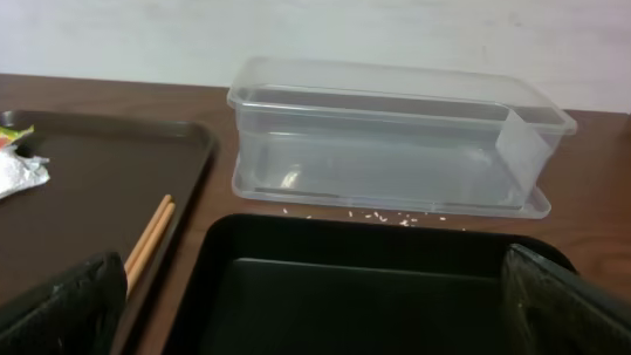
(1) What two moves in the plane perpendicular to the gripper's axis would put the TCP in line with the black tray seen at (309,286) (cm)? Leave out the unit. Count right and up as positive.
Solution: 0.3, -15.1
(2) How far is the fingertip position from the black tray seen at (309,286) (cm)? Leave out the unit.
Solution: 21.2
